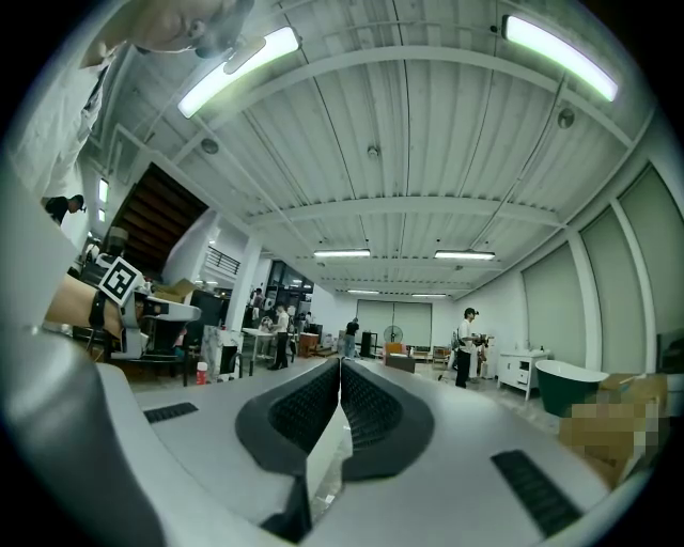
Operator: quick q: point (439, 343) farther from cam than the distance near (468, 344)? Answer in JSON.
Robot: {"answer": true}
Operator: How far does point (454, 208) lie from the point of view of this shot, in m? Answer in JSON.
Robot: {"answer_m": 1.832}
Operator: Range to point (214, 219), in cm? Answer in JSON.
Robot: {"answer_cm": 225.8}
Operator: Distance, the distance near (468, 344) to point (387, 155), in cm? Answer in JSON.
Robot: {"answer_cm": 345.2}
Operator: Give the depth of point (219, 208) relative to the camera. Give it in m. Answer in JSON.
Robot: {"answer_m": 2.194}
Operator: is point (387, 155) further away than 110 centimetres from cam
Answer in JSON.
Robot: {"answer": true}
